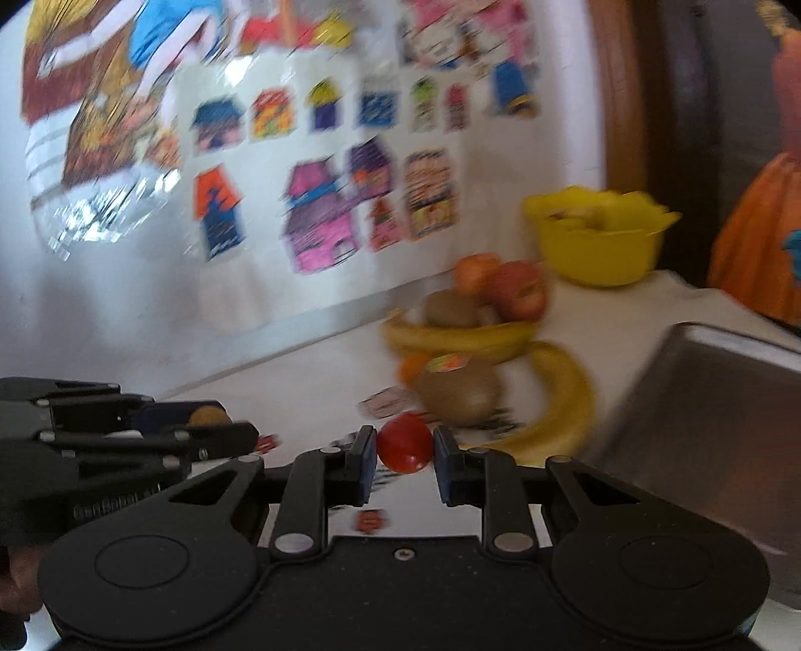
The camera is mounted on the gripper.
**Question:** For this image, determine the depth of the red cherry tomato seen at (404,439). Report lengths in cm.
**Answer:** Roughly 12.4 cm

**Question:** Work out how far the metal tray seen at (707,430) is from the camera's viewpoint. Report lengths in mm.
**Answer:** Roughly 214 mm

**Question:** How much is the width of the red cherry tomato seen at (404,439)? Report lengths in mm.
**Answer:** Roughly 20 mm

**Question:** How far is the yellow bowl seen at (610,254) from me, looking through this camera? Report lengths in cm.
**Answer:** Roughly 40.7 cm

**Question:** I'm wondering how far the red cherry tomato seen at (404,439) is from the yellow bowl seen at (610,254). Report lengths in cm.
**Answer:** Roughly 40.9 cm

